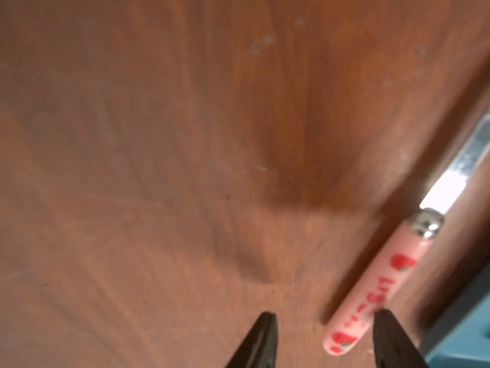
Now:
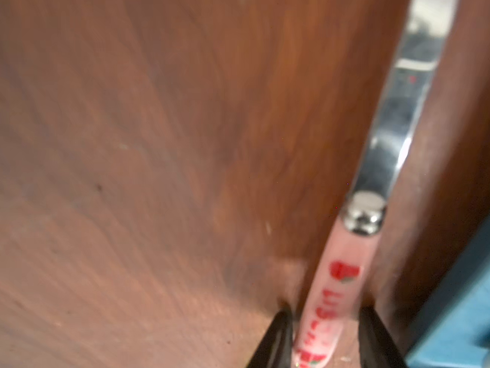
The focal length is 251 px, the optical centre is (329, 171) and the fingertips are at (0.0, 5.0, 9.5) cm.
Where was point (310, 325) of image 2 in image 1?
[356, 309]
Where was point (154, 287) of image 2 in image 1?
[233, 280]
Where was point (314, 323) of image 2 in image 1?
[361, 306]
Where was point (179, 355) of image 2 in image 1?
[224, 346]
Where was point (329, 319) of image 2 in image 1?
[376, 303]
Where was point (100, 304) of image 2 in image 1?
[177, 295]
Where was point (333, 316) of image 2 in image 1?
[381, 300]
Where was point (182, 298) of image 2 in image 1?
[253, 291]
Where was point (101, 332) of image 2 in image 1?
[163, 322]
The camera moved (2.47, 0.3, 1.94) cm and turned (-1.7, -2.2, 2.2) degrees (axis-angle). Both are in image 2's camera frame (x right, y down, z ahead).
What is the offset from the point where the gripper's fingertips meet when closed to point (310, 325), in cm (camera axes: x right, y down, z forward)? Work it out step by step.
Match in image 1: (356, 309)
Lens distortion: small
With the camera's turn undone = (356, 309) rotated by (1.7, 2.2, -2.2) degrees = (370, 299)
Parallax in x = 370 - 310 = 60 px
Pixels from centre = 370 - 329 = 41 px
Depth = (focal length * move right - pixels from centre * move ahead) / parallax = (251 * 2.47 - 41 * 1.94) / 60 = (619.97 - 79.54) / 60 = 540.43 / 60 = 9.0 cm
Right of the camera ≈ -0.7 cm
Down from the camera ≈ 5.2 cm
Offset = (right, down, depth) - fingertips = (-0.7, 5.2, 9.0) - (0.0, 5.0, 9.5) = (-0.7, 0.2, -0.5) cm
Would closing now pinch that exact spot? yes
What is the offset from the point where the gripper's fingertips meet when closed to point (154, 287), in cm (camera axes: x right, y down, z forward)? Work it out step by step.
Match in image 1: (233, 280)
Lens distortion: small
With the camera's turn undone = (233, 280) rotated by (1.7, 2.2, -2.2) degrees = (249, 273)
Parallax in x = 249 - 154 = 95 px
Pixels from centre = 249 - 329 = -80 px
Depth = (focal length * move right - pixels from centre * move ahead) / parallax = (251 * 2.47 - (-80) * 1.94) / 95 = (619.97 - (-155.2)) / 95 = 775.17 / 95 = 8.2 cm
Right of the camera ≈ -5.7 cm
Down from the camera ≈ 3.5 cm
Offset = (right, down, depth) - fingertips = (-5.7, 3.5, 8.2) - (0.0, 5.0, 9.5) = (-5.7, -1.5, -1.3) cm
Would closing now pinch that exact spot? no
